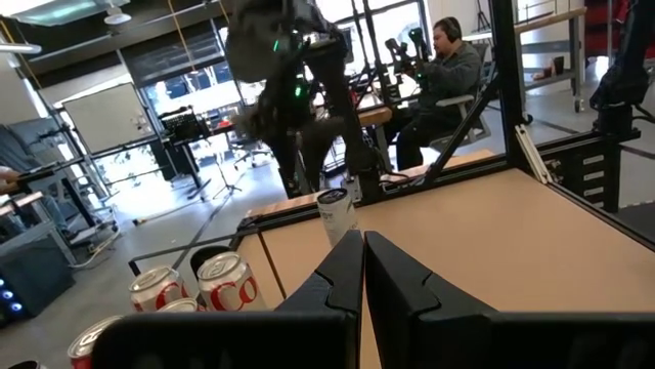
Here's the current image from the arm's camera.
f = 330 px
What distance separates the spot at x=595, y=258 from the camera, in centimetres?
49.2 cm
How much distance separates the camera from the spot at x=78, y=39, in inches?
157.8 in
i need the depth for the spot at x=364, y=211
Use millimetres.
867 mm
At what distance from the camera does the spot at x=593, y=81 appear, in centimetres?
366.0 cm
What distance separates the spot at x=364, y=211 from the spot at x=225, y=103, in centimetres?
396.6 cm
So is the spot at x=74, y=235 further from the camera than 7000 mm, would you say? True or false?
false
